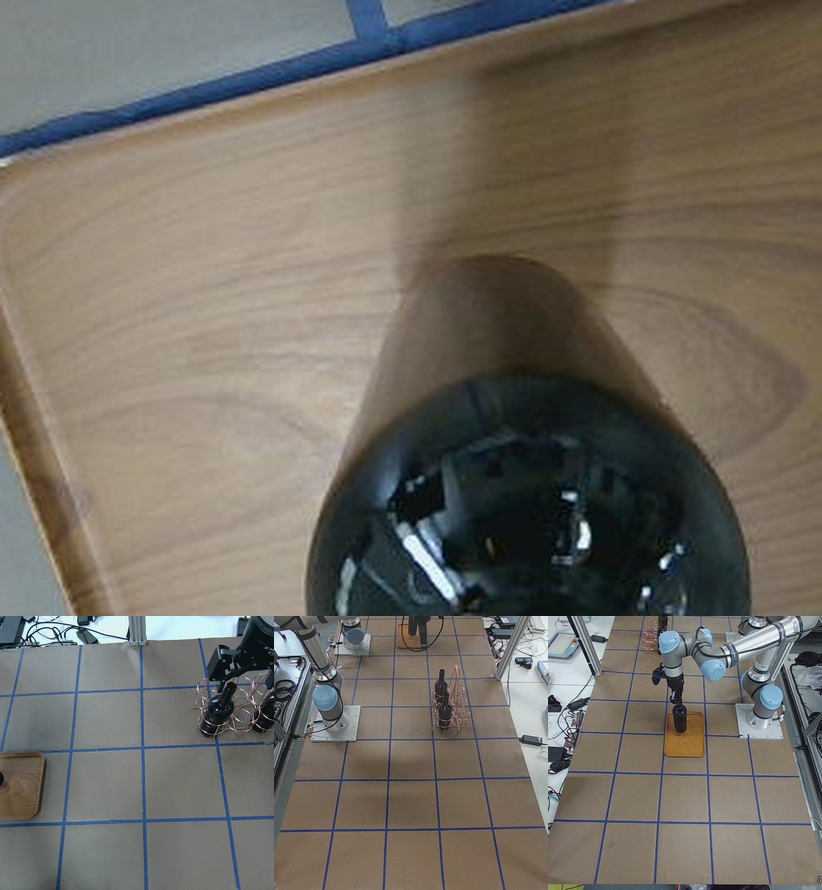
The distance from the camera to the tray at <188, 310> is 372 millimetres.
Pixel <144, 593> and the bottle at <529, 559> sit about 262 millimetres from each other.
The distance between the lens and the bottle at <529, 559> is 168 millimetres.
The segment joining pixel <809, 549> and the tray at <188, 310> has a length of 211 millimetres.
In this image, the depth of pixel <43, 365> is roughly 379 millimetres.
